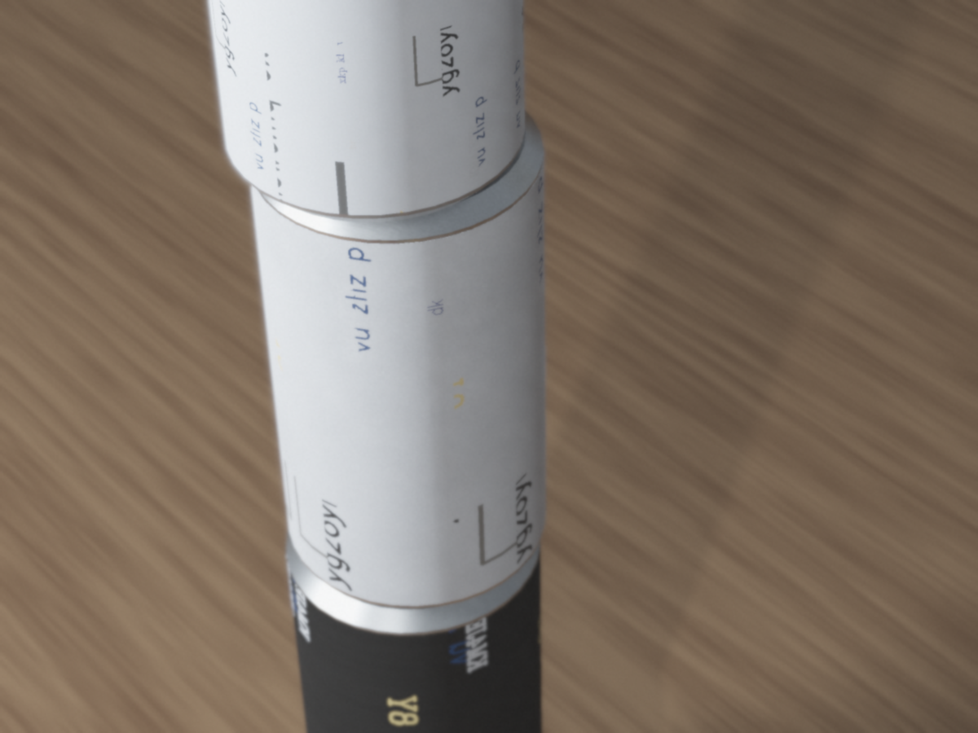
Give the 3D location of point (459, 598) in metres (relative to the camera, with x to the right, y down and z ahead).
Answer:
(-0.007, 0.057, 0.553)

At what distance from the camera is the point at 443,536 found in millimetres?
538

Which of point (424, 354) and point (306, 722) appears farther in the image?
point (306, 722)

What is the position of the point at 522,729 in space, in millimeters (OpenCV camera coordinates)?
(9, 97, 604)

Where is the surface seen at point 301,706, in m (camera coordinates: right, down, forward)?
(-0.066, 0.119, 0.786)

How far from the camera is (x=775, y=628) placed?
809 mm

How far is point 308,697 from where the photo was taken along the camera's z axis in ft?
1.971

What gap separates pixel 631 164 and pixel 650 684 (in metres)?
0.313

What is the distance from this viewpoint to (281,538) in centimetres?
84.9

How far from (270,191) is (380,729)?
171 millimetres

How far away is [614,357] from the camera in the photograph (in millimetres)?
925

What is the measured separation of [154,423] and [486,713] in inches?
13.72

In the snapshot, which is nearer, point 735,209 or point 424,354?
point 424,354

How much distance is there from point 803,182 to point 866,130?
0.052 metres

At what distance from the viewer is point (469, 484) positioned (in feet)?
1.738

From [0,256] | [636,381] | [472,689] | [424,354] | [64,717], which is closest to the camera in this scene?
[424,354]

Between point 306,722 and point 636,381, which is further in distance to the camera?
point 636,381

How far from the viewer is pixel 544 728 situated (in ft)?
2.547

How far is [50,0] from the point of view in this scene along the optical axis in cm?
114.7

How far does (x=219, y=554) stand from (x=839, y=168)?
1.163 ft

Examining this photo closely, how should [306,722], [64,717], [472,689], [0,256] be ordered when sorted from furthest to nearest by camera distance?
[0,256] → [64,717] → [306,722] → [472,689]

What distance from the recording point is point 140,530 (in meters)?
0.854

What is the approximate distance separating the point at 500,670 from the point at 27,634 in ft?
0.955
